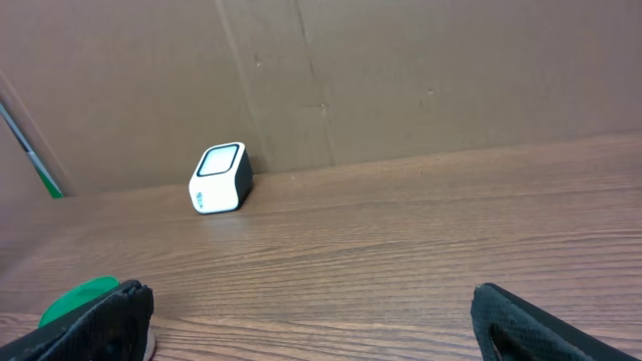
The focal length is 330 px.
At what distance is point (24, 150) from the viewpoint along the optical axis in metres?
0.918

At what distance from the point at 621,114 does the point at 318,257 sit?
522mm

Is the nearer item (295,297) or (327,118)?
(295,297)

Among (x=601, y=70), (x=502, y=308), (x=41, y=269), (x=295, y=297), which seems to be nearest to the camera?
(x=502, y=308)

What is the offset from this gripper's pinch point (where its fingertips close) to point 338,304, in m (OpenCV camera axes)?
(0.021, 0.094, 0.240)

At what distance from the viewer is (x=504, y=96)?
53.2cm

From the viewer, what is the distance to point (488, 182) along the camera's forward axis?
47.5 cm

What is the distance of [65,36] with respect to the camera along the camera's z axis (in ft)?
2.254

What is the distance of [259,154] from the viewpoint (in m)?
0.700

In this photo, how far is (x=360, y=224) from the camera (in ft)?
1.491

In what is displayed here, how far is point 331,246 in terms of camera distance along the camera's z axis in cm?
42.5

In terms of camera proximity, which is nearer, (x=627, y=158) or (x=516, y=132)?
(x=627, y=158)

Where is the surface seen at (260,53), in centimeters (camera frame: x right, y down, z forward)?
(-10.6, -23.0, 59.5)

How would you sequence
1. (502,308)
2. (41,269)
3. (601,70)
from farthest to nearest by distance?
(41,269), (601,70), (502,308)

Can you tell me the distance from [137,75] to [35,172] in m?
0.561

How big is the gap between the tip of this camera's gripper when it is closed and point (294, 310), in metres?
0.267

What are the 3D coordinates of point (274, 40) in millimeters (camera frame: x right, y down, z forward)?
(-78, -247, 578)

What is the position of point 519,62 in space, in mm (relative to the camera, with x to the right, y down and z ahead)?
(314, -182, 504)

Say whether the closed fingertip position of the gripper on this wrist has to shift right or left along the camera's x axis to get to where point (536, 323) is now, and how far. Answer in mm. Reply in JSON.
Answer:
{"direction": "right", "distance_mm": 47}

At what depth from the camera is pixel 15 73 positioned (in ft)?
2.540

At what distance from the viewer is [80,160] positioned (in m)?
0.859

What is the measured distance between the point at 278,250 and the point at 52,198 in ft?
2.992

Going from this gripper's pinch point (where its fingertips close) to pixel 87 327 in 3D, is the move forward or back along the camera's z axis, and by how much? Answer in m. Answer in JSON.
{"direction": "back", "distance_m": 0.025}

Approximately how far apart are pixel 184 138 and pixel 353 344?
604 mm

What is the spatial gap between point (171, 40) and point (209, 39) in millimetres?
84

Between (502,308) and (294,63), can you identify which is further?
(294,63)

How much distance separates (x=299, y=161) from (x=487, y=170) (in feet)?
1.153
